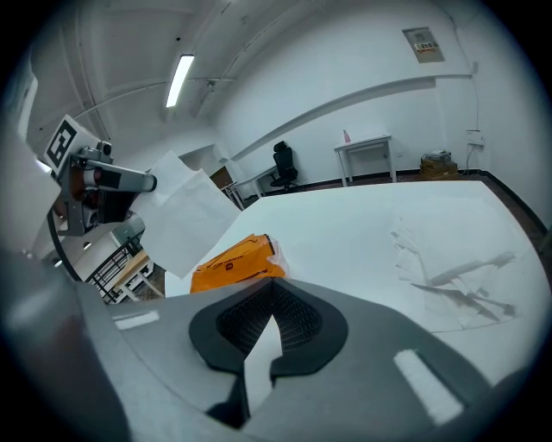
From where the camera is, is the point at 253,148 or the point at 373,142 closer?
the point at 373,142

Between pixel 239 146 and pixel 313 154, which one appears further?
pixel 239 146

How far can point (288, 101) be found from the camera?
169.6cm

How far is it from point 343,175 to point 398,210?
1668 mm

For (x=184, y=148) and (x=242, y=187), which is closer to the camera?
(x=184, y=148)

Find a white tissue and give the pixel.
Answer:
[185,216]

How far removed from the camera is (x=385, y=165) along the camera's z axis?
4.965 feet

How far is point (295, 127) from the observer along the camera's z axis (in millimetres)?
1972

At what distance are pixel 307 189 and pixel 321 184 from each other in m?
0.279

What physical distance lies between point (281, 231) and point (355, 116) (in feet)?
6.844

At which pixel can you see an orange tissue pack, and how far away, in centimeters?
[235, 264], 15.6 centimeters

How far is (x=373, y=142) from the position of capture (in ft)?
3.853

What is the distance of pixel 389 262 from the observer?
126 mm

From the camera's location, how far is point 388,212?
19.5 cm

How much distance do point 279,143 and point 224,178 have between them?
2.363m

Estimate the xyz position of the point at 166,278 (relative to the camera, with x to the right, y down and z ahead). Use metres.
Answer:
(-0.416, 0.234, 0.378)

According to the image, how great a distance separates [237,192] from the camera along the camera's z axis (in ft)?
12.987

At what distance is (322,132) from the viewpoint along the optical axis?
180.4 cm

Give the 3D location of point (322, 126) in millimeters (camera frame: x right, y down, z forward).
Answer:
(699, -1399, 1742)
